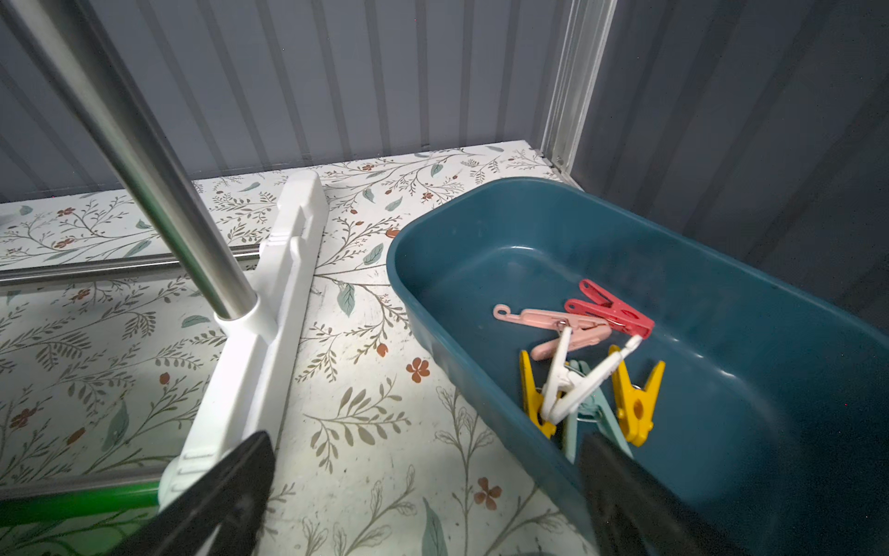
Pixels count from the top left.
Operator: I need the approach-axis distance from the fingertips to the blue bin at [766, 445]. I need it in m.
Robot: Close to 0.052 metres.
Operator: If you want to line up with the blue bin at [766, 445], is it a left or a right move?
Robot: Right.
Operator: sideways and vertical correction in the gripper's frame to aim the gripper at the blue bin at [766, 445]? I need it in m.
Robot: Move the gripper 0.183 metres right and 0.067 metres down.
